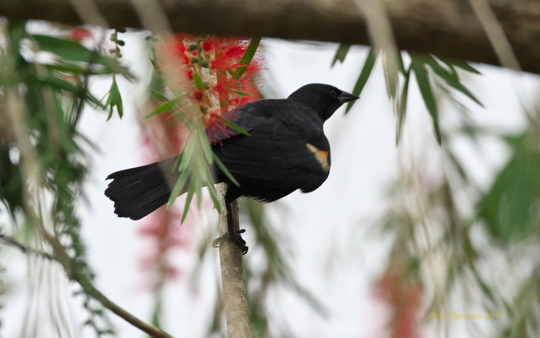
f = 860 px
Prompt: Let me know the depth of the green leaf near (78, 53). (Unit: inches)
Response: 24.3 inches

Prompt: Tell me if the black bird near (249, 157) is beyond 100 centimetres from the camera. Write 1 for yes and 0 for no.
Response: 0

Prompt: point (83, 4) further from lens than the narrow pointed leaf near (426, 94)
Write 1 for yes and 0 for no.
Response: 0

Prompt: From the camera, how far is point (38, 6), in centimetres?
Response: 37.5 centimetres

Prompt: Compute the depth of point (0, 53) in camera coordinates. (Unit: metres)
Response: 0.476 metres

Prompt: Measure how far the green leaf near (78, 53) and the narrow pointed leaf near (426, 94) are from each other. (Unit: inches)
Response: 9.8 inches

